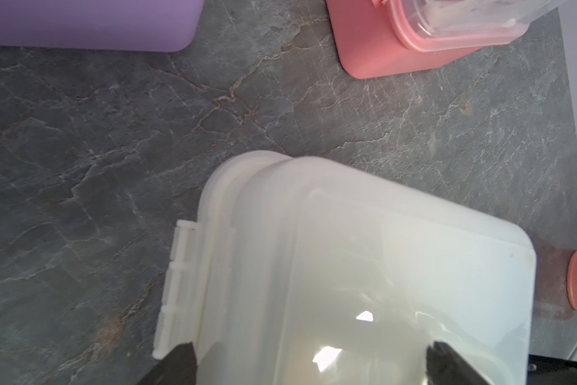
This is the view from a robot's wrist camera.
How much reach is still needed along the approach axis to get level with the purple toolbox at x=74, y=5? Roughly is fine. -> 7cm
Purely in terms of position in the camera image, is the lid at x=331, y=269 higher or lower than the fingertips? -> higher
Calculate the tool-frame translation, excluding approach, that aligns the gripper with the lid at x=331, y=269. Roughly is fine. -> 1cm right, 3cm up
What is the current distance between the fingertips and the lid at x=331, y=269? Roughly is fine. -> 3cm
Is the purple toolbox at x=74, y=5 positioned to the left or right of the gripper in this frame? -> left
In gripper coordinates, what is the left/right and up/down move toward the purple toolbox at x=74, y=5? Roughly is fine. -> 9cm left, 11cm up
